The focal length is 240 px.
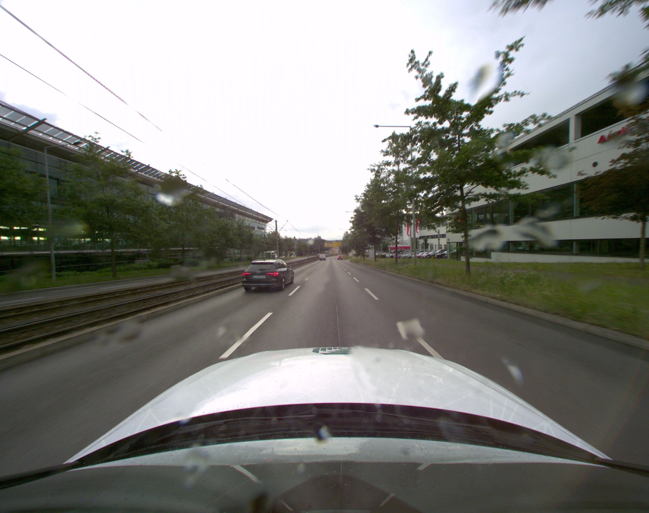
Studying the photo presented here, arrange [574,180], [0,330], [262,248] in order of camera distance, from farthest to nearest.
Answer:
1. [262,248]
2. [574,180]
3. [0,330]

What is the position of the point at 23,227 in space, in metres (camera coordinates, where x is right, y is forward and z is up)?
(-23.46, 18.65, 2.08)

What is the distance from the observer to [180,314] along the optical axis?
6563 mm

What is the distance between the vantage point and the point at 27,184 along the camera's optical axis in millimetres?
15339

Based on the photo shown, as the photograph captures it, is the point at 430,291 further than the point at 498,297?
Yes

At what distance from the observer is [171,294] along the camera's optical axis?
11.0m

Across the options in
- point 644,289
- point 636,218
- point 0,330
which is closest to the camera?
point 644,289

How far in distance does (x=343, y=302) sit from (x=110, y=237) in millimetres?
26957

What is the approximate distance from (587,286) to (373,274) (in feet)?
43.3

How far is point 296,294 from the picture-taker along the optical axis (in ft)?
32.4

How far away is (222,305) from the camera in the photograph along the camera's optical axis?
7797mm

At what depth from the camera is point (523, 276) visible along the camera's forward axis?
9088 millimetres

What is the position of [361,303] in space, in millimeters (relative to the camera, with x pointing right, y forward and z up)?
(1046, 7703, -1529)

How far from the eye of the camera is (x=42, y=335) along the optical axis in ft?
17.9

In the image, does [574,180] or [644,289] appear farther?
[574,180]

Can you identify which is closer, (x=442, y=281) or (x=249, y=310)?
(x=249, y=310)

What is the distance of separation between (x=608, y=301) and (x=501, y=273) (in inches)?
171

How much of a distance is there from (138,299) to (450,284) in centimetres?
1296

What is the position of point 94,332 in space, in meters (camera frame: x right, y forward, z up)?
(-4.55, 4.71, -1.48)

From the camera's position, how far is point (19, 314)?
7203mm

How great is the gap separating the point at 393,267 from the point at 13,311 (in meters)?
21.6

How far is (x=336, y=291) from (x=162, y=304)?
6.33 m

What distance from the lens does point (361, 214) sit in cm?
3476
